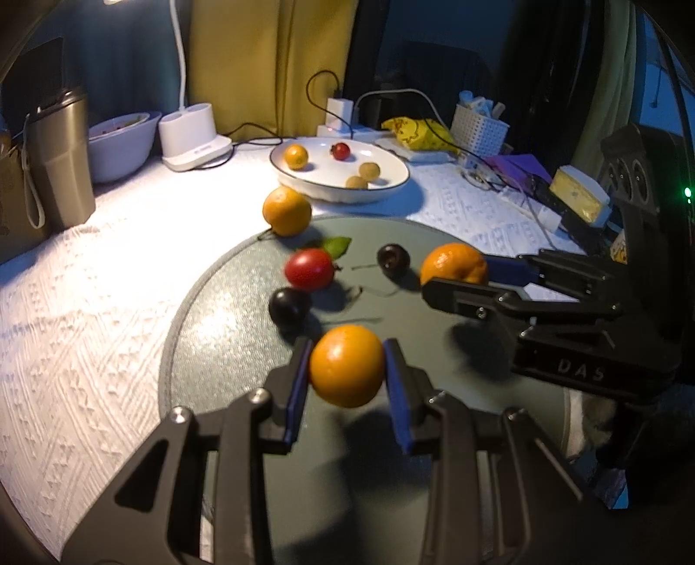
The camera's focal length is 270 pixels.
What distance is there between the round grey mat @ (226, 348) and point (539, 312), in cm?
17 cm
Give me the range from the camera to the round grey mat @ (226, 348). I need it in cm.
15 cm
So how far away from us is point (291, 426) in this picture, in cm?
7 cm
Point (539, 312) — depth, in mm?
90 mm
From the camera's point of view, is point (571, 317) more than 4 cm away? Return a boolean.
true
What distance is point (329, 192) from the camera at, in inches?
10 in
